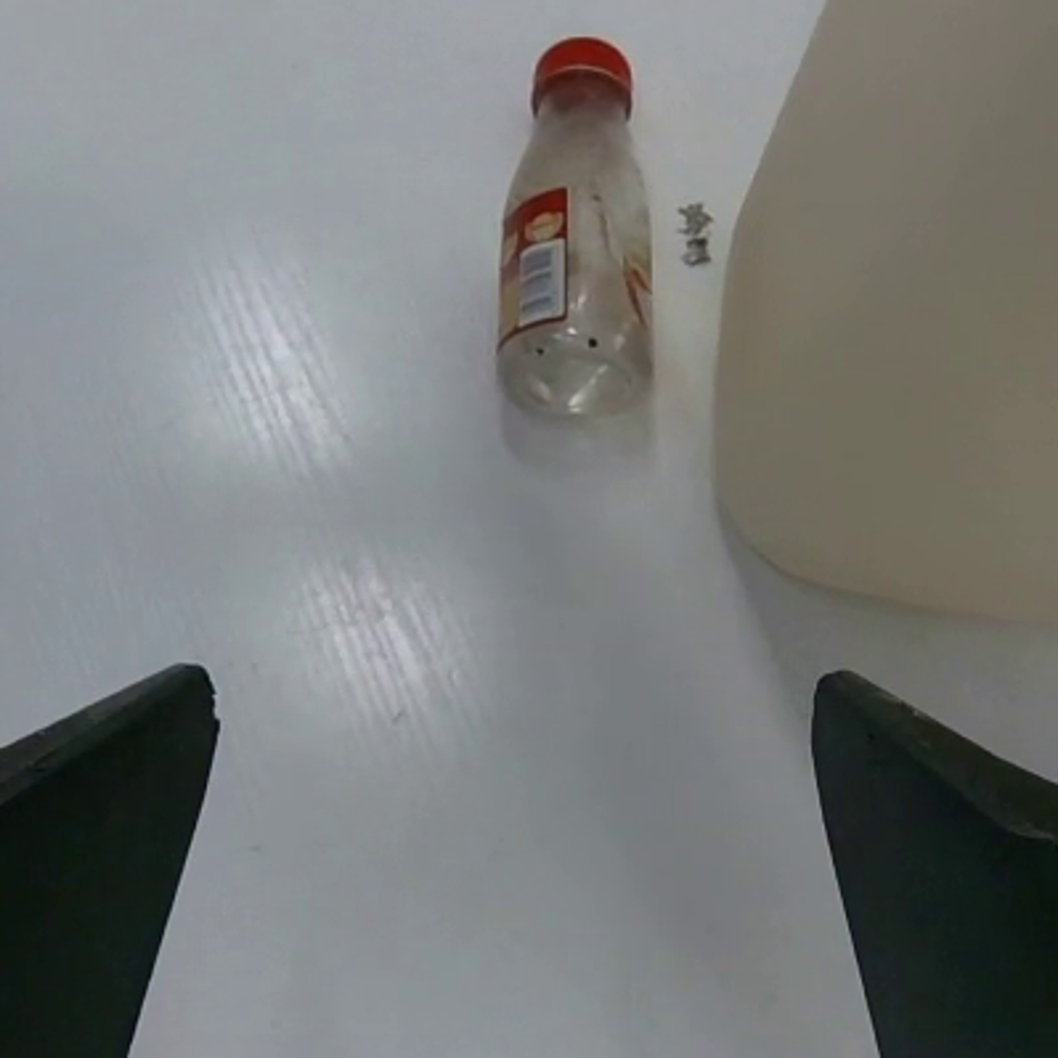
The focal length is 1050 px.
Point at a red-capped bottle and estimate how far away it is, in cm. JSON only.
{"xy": [574, 353], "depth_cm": 35.7}
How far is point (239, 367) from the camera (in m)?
0.386
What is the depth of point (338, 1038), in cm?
32.5
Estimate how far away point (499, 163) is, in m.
0.426
